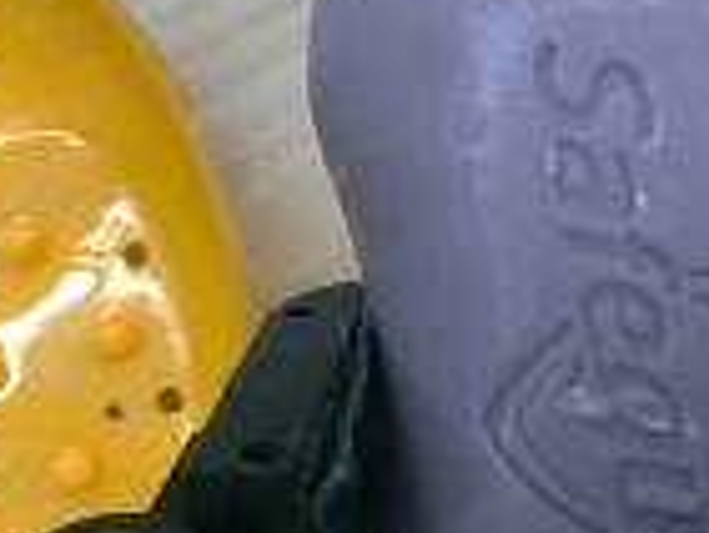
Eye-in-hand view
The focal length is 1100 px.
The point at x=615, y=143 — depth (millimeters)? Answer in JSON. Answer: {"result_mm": 71}
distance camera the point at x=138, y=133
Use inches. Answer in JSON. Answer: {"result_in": 6.7}
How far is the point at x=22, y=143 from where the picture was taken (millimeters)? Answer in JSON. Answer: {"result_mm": 177}
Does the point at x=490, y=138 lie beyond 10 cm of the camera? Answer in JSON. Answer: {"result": false}
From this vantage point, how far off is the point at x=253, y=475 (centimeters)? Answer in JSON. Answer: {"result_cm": 6.8}
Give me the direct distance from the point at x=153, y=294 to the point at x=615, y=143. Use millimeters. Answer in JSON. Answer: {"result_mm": 112}
